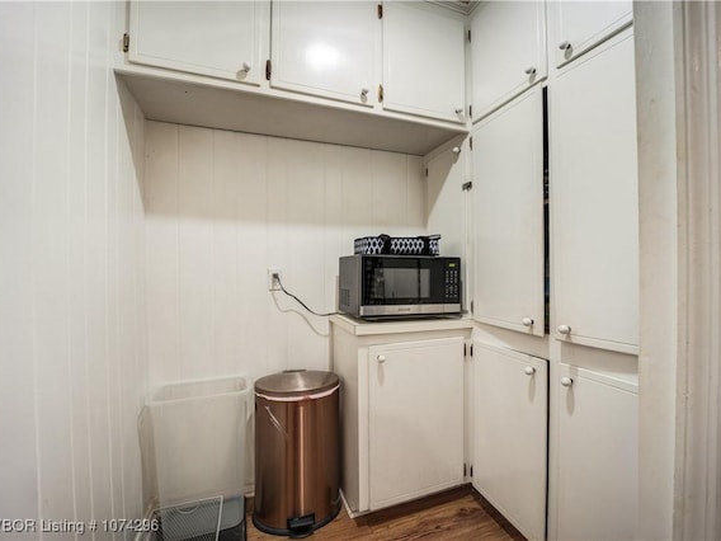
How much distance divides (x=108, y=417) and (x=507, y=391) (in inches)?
56.5

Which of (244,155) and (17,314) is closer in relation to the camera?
(17,314)

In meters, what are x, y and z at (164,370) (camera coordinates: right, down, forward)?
(-0.91, 0.47, 1.54)

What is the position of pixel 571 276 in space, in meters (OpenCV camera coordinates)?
(0.72, 0.02, 1.08)

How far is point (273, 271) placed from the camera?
5.61ft

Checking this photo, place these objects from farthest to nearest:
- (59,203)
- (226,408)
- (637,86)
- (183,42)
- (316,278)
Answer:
1. (316,278)
2. (226,408)
3. (183,42)
4. (59,203)
5. (637,86)

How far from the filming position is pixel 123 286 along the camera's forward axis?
1.22 metres

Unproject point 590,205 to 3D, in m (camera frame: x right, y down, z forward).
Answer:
(0.73, -0.21, 1.02)

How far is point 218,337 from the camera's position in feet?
5.33

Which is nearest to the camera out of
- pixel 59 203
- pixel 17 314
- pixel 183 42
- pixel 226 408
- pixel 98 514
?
pixel 17 314

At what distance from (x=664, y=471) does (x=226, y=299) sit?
1629 mm

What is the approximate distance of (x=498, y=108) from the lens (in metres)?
1.40

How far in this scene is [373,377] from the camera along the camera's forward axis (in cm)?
140

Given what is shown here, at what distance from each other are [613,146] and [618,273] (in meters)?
0.38

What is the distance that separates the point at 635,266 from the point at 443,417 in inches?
39.5

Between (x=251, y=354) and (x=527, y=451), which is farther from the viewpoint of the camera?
(x=251, y=354)

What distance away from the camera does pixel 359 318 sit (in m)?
1.55

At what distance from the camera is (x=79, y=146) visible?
85cm

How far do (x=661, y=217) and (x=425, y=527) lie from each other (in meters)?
1.57

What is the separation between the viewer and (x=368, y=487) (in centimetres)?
140

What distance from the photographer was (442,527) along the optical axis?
4.66 feet

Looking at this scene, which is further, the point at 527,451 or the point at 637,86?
the point at 527,451

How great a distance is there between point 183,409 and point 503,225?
1.59 metres
